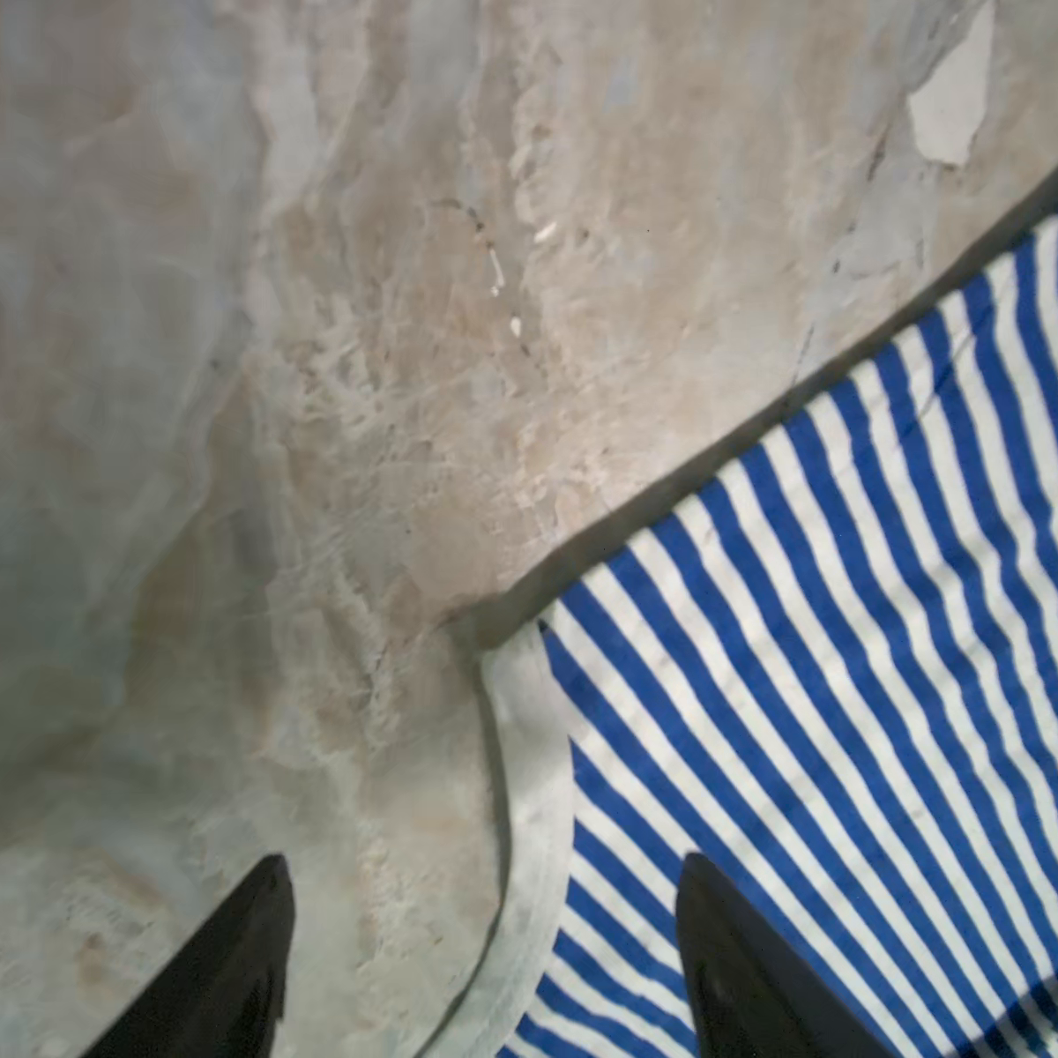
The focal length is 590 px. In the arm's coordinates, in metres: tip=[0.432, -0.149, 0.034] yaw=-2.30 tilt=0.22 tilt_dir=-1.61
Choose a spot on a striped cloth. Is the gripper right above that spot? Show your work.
Striped cloth: at (951, 674)
Going straight down, the gripper lands at: (458, 773)
Error right in the picture ≈ 0.114 m
Error up in the picture ≈ 0.007 m
Picture right, in the arm's axes = (cos(yaw), sin(yaw)) = (cos(-2.30), sin(-2.30)) = (-0.666, -0.746)
Picture up, in the arm's axes = (-sin(yaw), cos(yaw)) = (0.746, -0.666)
Move = error right × picture right + error up × picture up = 0.114 × (-0.666, -0.746) + 0.007 × (0.746, -0.666) = (-0.071, -0.090) m
Goal = tip + move = (0.432, -0.149) + (-0.071, -0.090) = (0.361, -0.239) m
Length of the move = √((-0.071)² + (-0.090)²) = 0.115 m
Lined up (within 0.02 m)? 0.115 ≥ 0.02, so no
